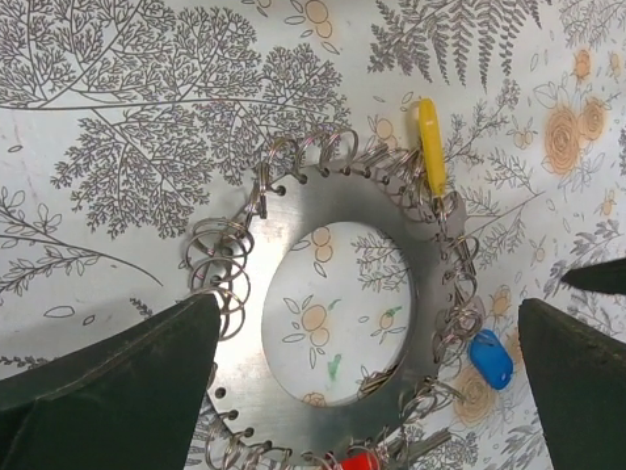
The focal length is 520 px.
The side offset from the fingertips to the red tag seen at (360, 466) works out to 4 millimeters to the left.
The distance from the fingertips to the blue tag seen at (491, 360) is 177 millimeters.
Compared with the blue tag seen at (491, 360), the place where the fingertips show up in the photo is higher.
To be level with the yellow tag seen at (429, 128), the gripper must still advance 125 millimeters.
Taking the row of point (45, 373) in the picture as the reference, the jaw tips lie above it.
